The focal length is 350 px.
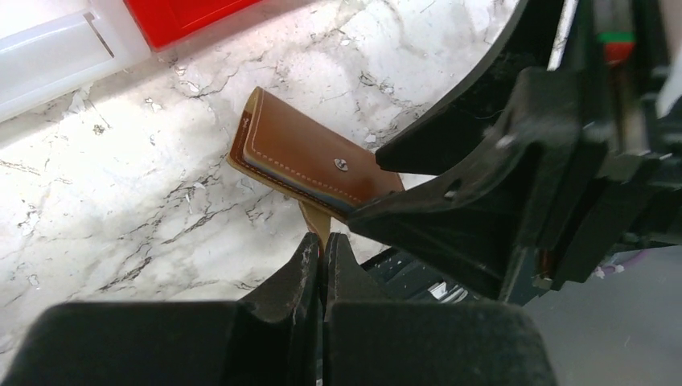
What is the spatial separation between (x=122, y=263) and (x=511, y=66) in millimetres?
219

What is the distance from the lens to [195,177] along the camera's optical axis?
0.207 meters

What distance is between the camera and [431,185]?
13.1 cm

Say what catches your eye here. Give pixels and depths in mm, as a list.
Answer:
- credit cards (299, 185): 165 mm

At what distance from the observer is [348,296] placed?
81mm

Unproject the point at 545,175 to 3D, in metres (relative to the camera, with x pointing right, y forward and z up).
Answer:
(0.050, 0.085, 0.005)

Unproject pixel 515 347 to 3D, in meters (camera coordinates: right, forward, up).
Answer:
(0.016, 0.031, -0.014)

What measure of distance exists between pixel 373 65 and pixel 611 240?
0.616 feet

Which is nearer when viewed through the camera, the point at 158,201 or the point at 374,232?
the point at 374,232

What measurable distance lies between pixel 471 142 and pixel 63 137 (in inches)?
8.14

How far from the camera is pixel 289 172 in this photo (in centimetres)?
16.2

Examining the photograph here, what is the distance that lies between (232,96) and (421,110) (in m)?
0.139

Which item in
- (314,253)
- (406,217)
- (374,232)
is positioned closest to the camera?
(314,253)

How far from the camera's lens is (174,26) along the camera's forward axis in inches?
6.30

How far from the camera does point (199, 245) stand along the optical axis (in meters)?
0.212

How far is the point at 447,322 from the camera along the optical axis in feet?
0.107

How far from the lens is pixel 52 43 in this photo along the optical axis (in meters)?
0.139

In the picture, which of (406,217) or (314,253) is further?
(406,217)
